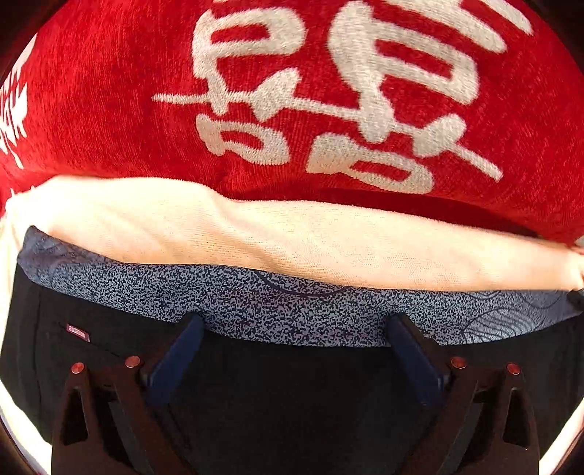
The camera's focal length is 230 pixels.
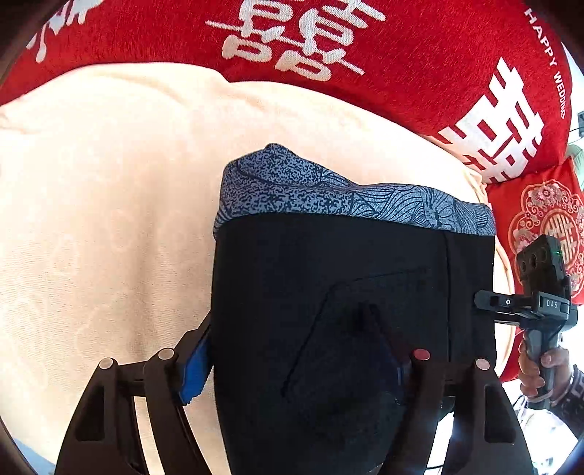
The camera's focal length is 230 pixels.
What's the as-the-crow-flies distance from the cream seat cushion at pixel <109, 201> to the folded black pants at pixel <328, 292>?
7 inches

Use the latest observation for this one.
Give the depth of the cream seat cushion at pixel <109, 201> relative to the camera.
5 inches

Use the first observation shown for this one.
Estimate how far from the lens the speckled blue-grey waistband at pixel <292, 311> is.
4 inches

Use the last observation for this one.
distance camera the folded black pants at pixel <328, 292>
4 inches

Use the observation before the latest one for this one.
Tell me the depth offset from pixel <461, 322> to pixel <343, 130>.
-1 inch

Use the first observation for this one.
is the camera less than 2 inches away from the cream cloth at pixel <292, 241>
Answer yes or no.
No

